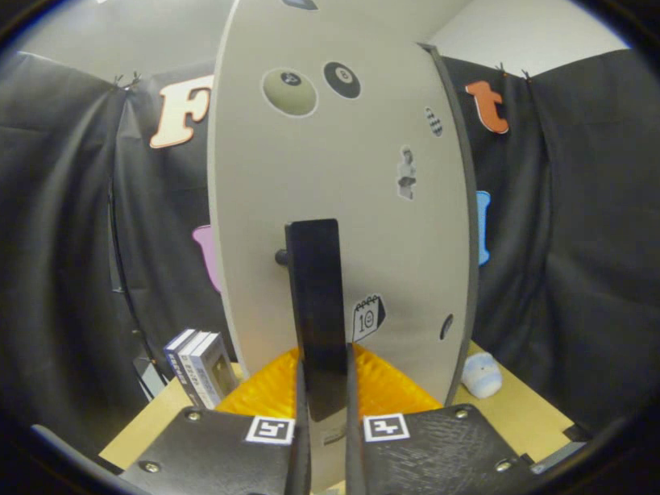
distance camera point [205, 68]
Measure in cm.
Somewhere near 68.4cm.
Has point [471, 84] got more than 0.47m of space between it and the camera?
Yes.
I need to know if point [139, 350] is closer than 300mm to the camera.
No.
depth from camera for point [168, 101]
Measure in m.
About 0.693m.
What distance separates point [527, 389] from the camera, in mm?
499mm.
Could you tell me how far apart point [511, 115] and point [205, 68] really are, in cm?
About 124.1cm.
